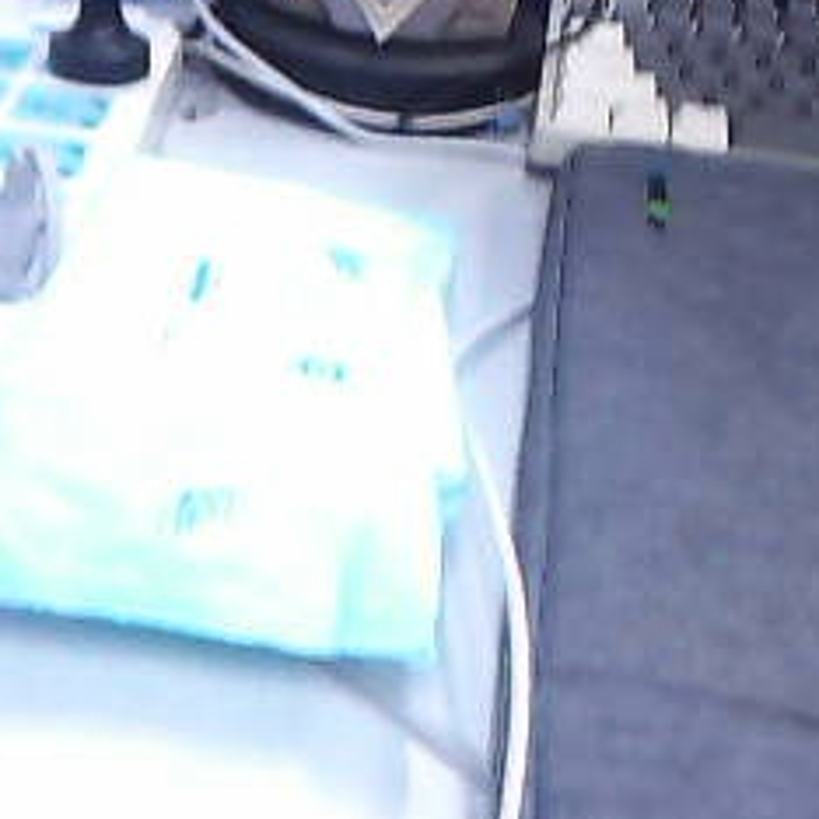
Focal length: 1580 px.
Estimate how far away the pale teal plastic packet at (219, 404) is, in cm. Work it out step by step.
True span ~ 11.4 cm
Edge pixels: (1, 367), (460, 445)
Apparent span = sqrt((460 - 1)**2 + (445 - 367)**2) = 466 px
Distance = focal length * true span / apparent span = 1580 * 11.4 / 466 = 38.7 cm
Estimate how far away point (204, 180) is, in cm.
50.1
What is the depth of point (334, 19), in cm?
68.1
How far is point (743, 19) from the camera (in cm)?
70.2
